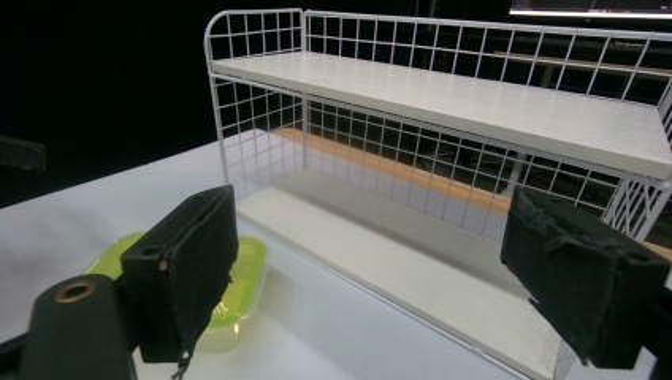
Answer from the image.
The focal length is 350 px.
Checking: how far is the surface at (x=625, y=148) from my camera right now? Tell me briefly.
In this image, the depth of the surface at (x=625, y=148) is roughly 8.1 inches.

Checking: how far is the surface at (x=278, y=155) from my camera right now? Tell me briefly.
In this image, the depth of the surface at (x=278, y=155) is roughly 25.2 inches.

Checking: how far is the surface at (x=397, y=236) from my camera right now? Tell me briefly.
In this image, the depth of the surface at (x=397, y=236) is roughly 16.5 inches.

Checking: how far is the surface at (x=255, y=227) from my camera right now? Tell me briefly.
In this image, the depth of the surface at (x=255, y=227) is roughly 17.5 inches.

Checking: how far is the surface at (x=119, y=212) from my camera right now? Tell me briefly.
In this image, the depth of the surface at (x=119, y=212) is roughly 18.3 inches.

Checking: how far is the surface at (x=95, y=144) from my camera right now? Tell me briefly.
In this image, the depth of the surface at (x=95, y=144) is roughly 29.0 inches.

